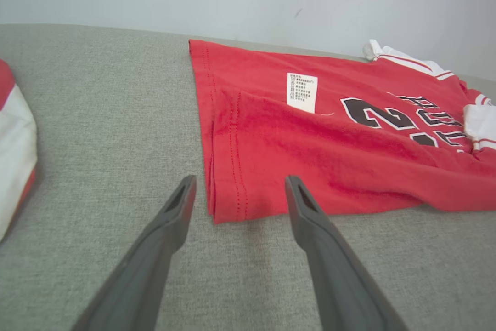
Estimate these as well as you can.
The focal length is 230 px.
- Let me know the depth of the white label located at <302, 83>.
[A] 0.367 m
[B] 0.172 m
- B
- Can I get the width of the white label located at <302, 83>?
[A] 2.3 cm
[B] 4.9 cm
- A
